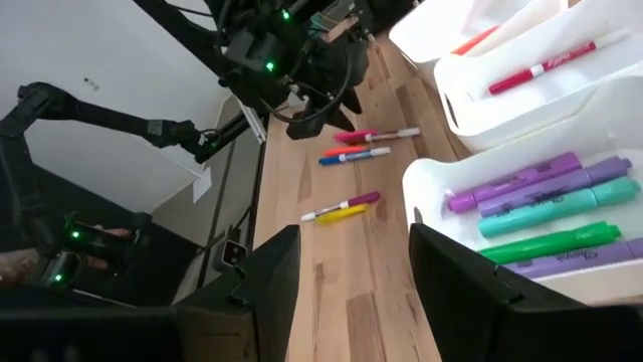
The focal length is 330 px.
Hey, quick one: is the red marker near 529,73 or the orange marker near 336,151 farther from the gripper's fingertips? orange marker
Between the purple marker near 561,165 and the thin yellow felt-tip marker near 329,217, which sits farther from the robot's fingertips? thin yellow felt-tip marker
